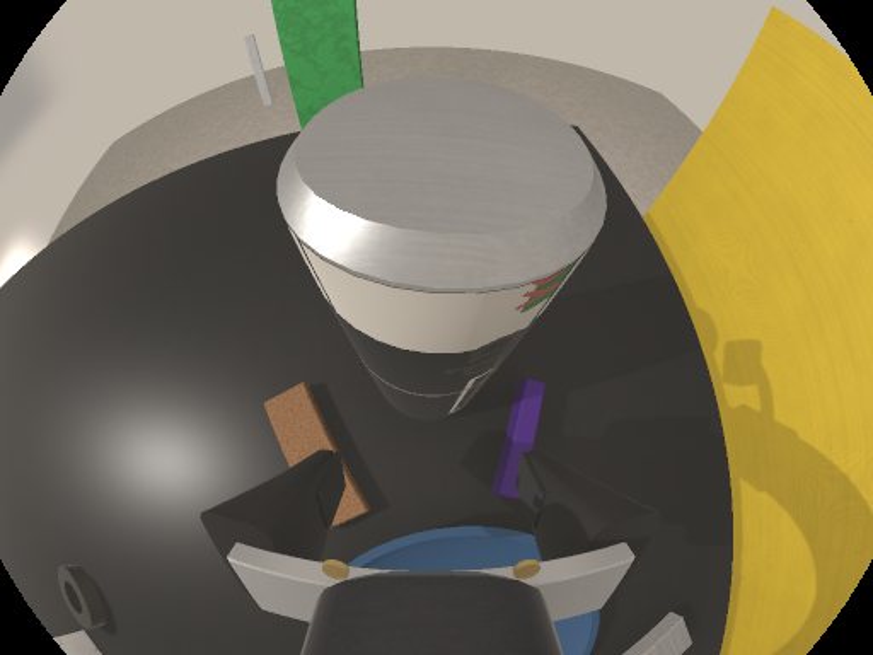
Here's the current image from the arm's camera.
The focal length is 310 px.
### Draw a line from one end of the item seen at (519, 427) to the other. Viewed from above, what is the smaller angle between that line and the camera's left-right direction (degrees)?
74

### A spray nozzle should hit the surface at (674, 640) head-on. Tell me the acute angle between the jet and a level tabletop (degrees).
89

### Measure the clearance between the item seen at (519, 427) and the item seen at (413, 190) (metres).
0.021

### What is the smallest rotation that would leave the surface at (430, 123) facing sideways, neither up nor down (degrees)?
90

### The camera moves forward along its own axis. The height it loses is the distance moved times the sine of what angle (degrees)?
66

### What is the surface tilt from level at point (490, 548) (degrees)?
30

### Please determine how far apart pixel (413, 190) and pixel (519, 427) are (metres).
0.126

